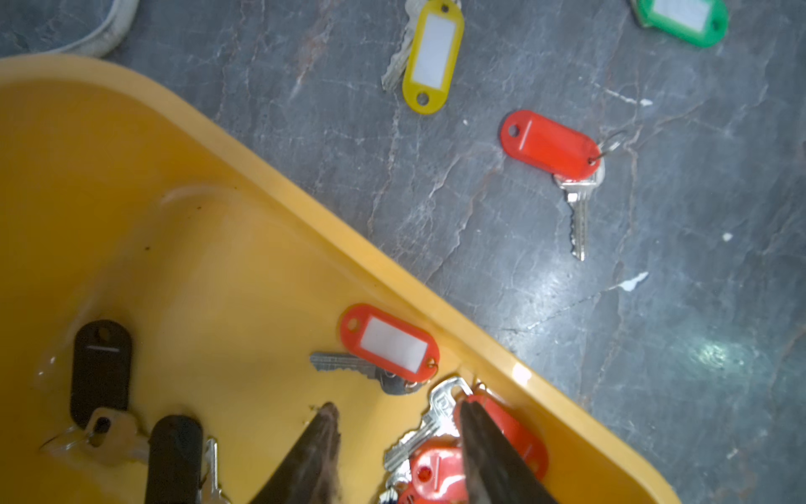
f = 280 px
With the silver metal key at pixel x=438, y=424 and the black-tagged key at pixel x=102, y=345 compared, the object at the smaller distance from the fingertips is the silver metal key.
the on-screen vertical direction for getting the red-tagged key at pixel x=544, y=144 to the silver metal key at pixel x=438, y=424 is down
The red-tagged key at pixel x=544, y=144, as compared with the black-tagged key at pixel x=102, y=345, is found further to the right in the image.
